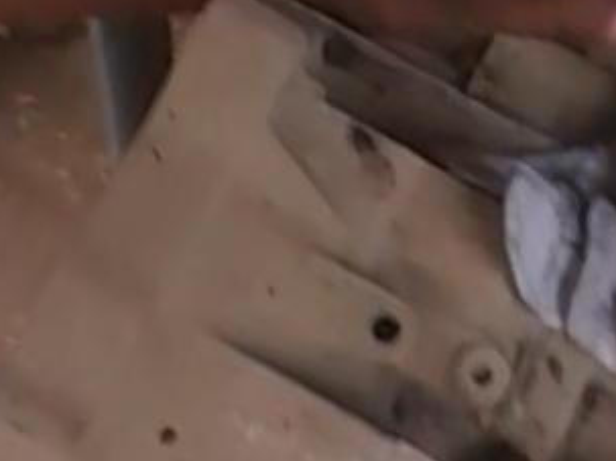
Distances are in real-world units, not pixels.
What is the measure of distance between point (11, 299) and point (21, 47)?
39.8cm

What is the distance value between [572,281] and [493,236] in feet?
0.13

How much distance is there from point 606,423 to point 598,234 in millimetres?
60

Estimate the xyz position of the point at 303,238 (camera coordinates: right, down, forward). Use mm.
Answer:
(-1, 2, 321)

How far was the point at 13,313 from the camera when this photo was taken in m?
1.58

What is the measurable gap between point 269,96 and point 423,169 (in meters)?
0.05

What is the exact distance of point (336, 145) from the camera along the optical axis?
12.82 inches

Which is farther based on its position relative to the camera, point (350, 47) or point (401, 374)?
point (350, 47)

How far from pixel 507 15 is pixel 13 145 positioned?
1.40 m

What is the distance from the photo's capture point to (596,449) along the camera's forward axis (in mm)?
367

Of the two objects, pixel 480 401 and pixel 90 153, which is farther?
pixel 90 153

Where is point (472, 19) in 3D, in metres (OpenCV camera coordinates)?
(0.053, -0.068, 0.382)

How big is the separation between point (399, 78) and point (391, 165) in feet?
0.26

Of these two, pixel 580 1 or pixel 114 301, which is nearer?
pixel 114 301

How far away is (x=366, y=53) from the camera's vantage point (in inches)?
15.59

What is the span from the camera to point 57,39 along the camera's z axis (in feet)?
5.76

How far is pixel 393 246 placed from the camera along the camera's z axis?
33.3cm

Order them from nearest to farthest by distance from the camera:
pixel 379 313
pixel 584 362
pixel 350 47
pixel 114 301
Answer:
pixel 114 301
pixel 379 313
pixel 584 362
pixel 350 47

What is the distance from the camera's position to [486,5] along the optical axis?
1.238 feet

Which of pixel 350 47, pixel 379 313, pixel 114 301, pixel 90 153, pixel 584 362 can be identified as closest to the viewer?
pixel 114 301

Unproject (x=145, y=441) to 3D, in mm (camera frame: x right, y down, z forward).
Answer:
(-40, 53, 303)

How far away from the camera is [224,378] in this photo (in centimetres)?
30.8

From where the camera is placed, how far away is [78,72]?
69.17 inches
